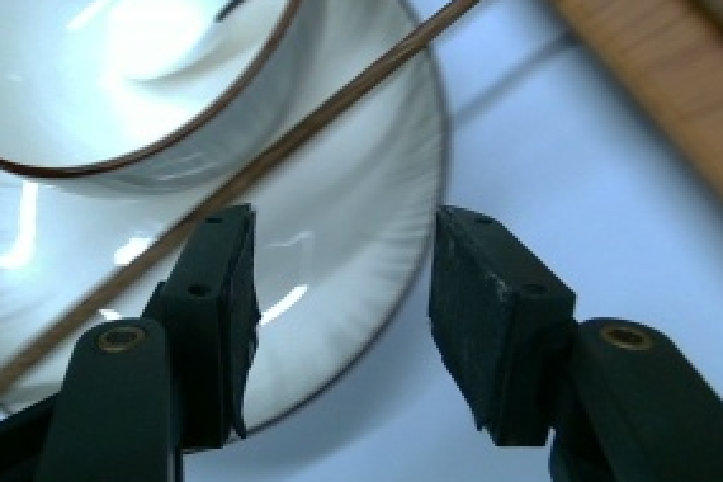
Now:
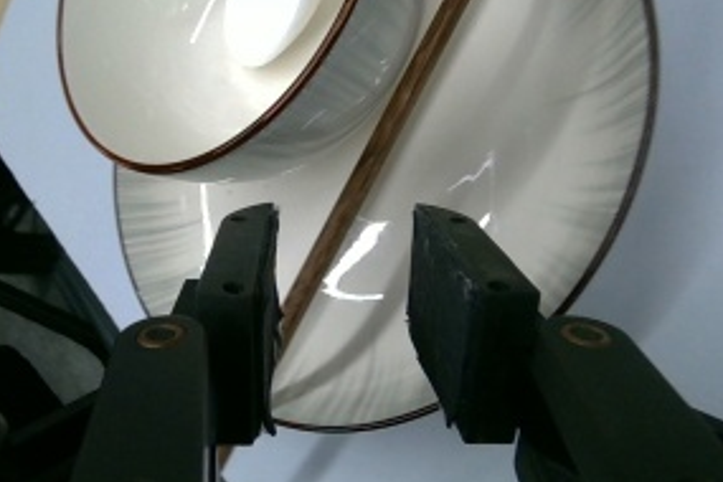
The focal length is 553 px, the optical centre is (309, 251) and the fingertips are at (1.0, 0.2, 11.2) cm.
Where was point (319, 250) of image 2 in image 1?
[117, 281]
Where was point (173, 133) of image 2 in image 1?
[33, 127]
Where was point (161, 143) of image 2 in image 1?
[19, 138]
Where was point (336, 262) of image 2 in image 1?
[127, 294]
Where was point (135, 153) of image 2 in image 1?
out of view
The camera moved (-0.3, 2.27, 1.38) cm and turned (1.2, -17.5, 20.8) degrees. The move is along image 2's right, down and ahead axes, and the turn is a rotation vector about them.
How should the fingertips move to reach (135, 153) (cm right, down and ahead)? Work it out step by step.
Same point in image 1: out of view, so can't triangulate
Depth by eye ≈ 14.7 cm
Right of the camera = (x - centre x) × depth / focal length = (135 - 309) × 14.7 / 553 = -4.6 cm
Down from the camera = (y - centre y) × depth / focal length = (153 - 251) × 14.7 / 553 = -2.6 cm
Offset = (right, down, depth) - fingertips = (-4.6, -2.6, 14.7) - (1.0, 0.2, 11.2) = (-5.6, -2.8, 3.5) cm
If I closed now, would that point be between the fingertips? no
